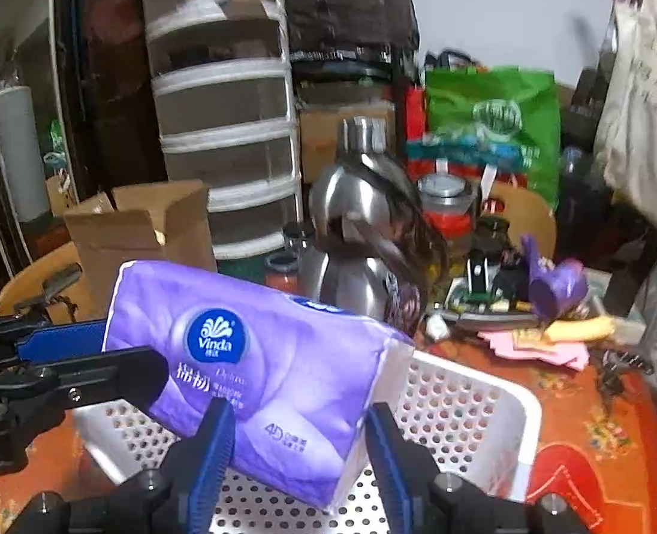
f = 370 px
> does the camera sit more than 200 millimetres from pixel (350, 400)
no
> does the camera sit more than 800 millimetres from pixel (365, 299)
no
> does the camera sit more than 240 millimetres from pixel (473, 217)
yes
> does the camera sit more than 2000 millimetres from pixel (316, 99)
no
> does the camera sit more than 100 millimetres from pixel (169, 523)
no
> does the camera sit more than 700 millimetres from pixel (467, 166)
yes
